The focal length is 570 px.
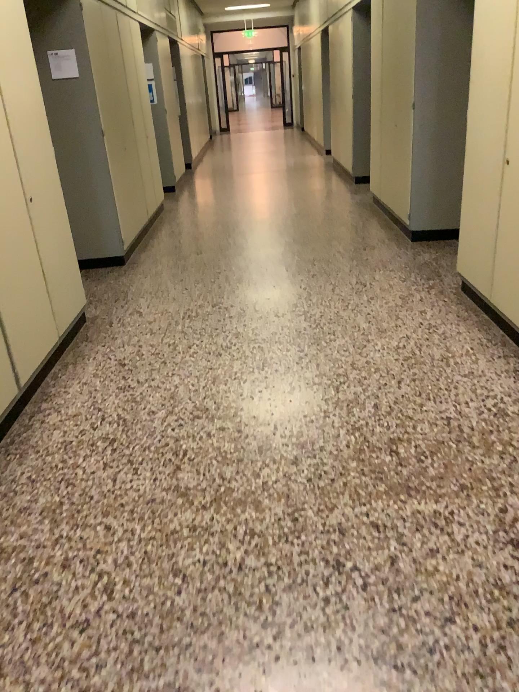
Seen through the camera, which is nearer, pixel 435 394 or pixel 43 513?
pixel 43 513

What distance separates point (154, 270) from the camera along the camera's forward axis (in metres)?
5.00

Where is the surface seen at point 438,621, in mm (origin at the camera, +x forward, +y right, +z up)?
(1642, 514, -811)

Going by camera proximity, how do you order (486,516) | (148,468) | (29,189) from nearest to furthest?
(486,516) < (148,468) < (29,189)

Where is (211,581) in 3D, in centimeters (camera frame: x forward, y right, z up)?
(184, -15, -78)

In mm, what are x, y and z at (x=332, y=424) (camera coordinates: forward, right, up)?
(2637, 341, -395)

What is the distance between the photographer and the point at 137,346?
11.9ft

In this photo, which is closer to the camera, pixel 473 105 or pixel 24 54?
pixel 24 54

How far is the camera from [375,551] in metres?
1.90

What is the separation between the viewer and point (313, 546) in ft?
6.38

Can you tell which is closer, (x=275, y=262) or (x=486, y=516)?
(x=486, y=516)

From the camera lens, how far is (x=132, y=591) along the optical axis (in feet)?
5.97

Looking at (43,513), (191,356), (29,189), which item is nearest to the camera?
(43,513)

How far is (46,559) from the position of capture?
198cm

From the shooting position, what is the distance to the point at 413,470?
7.44 feet

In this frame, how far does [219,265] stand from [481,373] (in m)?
2.66

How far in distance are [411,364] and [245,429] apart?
1012 millimetres

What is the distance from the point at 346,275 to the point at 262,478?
8.33 feet

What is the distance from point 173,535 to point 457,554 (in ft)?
3.17

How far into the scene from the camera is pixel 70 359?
11.5 feet

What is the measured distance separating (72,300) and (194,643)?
250cm

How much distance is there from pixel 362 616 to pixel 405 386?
1398mm

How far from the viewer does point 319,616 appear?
5.54 ft
